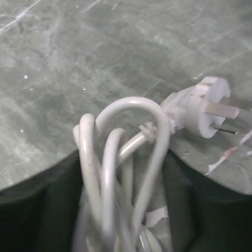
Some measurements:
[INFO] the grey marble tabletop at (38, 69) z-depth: 18.1 cm
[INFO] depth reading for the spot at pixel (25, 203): 6.6 cm
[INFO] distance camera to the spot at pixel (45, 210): 8.1 cm
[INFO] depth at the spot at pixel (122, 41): 15.9 cm
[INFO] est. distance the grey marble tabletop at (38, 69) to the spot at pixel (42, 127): 4.6 cm
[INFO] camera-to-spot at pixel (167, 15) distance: 14.8 cm
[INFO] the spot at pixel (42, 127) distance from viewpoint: 18.6 cm
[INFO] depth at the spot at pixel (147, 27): 15.3 cm
